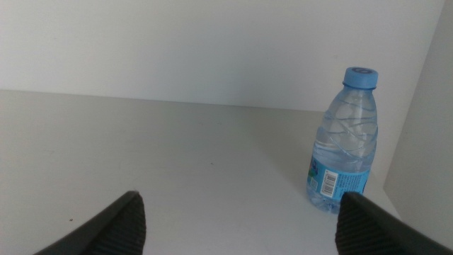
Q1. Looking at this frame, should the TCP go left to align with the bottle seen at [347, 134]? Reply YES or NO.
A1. NO

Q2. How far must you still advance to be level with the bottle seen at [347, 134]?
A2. The bottle seen at [347, 134]: 21.1 cm.

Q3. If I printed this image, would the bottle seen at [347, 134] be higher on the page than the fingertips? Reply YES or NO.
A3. YES.

